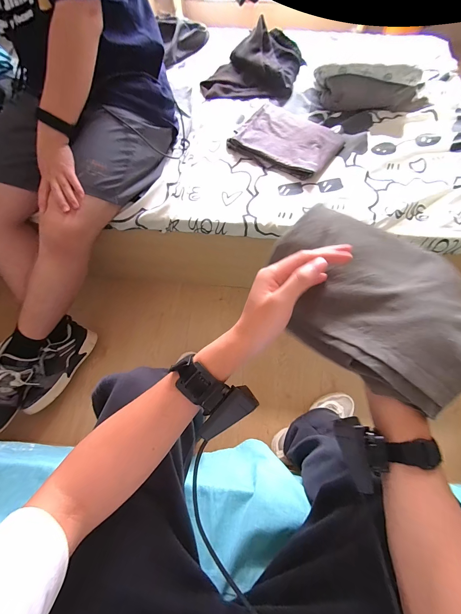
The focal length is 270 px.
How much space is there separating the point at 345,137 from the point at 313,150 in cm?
14.0

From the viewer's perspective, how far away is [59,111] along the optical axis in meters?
0.557

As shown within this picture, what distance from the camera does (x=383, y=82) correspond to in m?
0.800

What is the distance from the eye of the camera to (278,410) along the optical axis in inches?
32.51

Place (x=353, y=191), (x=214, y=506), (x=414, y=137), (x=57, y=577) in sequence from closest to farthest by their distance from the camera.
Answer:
1. (x=57, y=577)
2. (x=214, y=506)
3. (x=353, y=191)
4. (x=414, y=137)

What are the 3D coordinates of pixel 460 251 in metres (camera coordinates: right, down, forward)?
(0.580, -0.140, 0.670)

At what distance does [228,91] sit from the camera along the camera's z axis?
2.901 feet

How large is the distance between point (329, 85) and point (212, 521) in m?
1.146

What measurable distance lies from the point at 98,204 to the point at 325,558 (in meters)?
0.755

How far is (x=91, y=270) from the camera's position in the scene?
863 mm

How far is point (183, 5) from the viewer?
5.002 feet

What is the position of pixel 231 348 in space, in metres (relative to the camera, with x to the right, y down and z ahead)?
(0.001, 0.044, 0.286)

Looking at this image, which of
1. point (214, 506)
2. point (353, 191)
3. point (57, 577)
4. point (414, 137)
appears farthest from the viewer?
point (414, 137)

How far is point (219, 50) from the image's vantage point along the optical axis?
97.7cm

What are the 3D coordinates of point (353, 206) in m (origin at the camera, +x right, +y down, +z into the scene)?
(0.319, -0.261, 0.690)

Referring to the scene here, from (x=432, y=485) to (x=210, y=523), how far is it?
32.8 centimetres

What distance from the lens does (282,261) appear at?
0.288m

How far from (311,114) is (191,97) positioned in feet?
1.302

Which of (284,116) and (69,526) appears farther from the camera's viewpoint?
(284,116)

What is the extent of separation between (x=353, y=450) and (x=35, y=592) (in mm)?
295

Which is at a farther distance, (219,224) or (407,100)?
(407,100)

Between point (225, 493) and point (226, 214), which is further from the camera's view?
point (226, 214)

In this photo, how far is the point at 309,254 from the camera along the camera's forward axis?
282 mm
